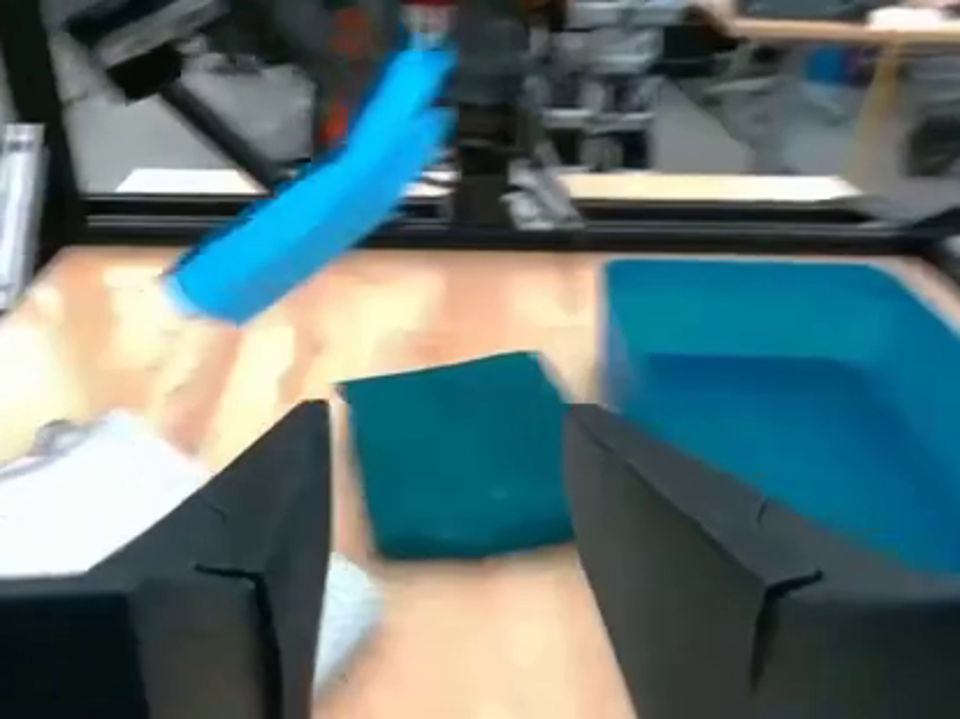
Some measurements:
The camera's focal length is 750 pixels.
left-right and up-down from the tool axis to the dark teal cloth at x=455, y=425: 2.5 centimeters to the right; 14.8 centimeters down
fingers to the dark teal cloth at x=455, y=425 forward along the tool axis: 26.0 centimeters
